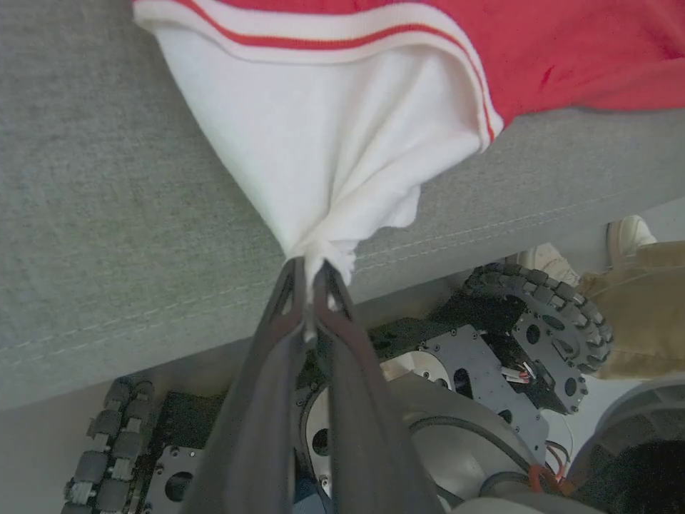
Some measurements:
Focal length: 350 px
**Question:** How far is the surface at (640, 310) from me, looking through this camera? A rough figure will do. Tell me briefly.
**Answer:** Somewhere near 61 cm.

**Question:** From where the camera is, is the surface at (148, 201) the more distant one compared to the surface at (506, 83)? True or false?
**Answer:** False

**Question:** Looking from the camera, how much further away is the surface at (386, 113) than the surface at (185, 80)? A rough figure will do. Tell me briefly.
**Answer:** About 3 cm further away.

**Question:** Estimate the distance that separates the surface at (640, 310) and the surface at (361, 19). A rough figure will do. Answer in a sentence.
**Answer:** My estimate is 70 cm.

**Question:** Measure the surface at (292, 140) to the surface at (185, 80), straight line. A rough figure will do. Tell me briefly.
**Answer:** Estimated: 4 cm.

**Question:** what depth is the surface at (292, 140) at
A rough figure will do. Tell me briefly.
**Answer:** 11 cm.

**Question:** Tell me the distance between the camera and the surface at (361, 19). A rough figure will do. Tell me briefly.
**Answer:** 11 cm or so.

